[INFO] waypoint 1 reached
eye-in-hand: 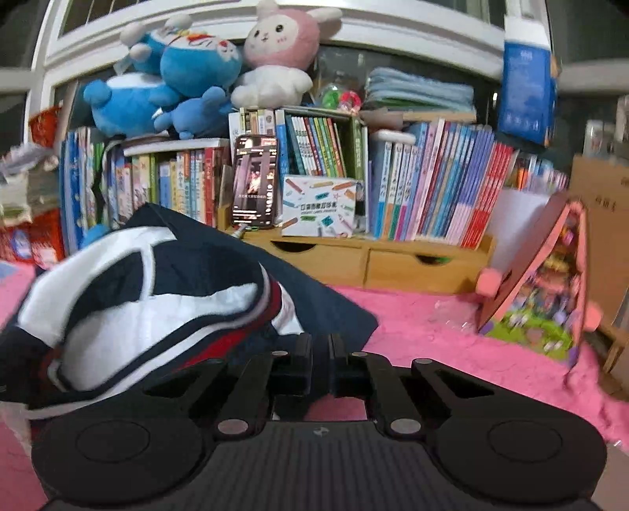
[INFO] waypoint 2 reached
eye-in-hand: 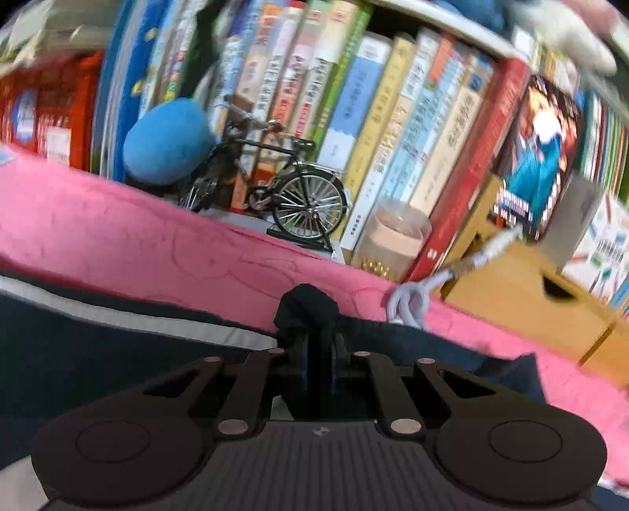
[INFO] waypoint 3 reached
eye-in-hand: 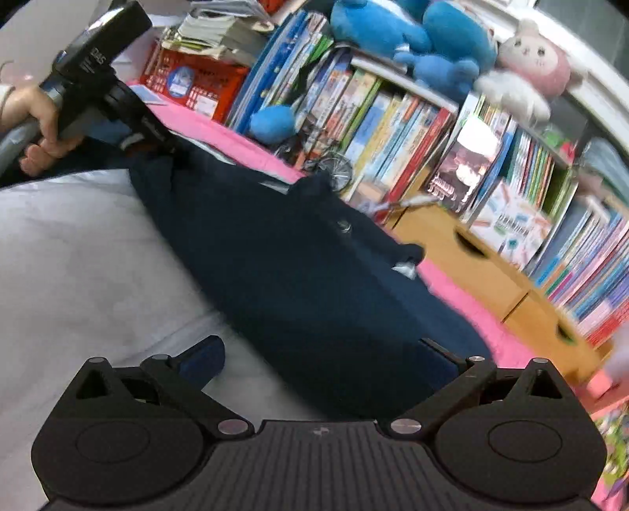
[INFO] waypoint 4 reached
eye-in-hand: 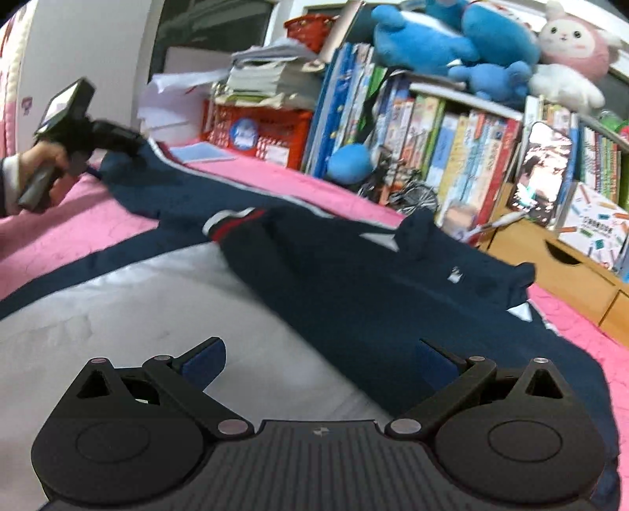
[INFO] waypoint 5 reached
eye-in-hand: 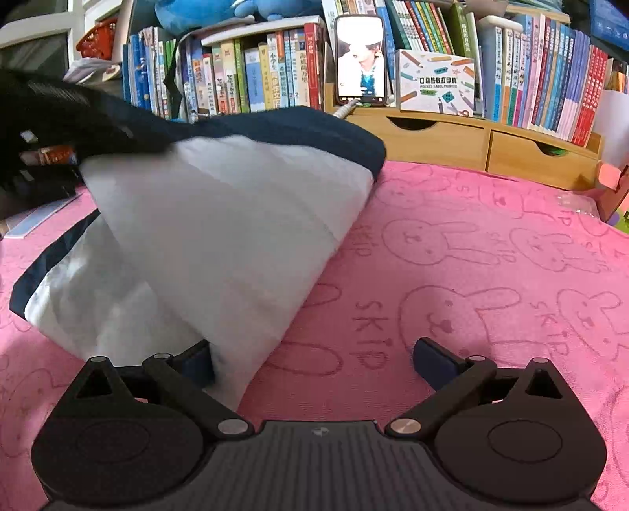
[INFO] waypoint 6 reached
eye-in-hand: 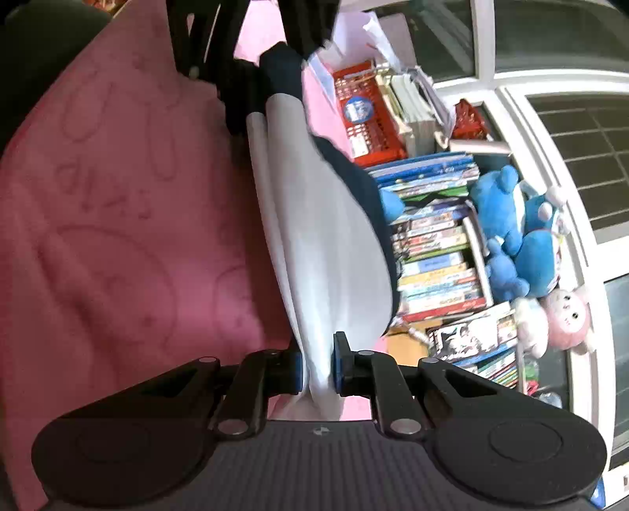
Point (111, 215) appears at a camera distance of 10.0 cm.
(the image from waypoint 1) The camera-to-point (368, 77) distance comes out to 52.4 cm.
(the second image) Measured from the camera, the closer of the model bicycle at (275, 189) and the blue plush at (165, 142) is the blue plush.
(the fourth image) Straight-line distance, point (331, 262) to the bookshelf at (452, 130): 36.0 cm.
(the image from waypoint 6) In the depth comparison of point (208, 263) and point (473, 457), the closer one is point (473, 457).
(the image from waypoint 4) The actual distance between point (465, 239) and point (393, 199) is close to 15.5 cm.
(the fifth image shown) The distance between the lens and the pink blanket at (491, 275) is 20.3 cm.
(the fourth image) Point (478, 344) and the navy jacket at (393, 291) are 8.0 cm apart.
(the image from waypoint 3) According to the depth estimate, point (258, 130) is 44.9 cm from the camera.
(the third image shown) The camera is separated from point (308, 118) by 47.5 cm.
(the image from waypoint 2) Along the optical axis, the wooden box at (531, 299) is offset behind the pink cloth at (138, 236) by 4.4 cm.
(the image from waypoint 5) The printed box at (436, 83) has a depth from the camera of 32.9 cm.
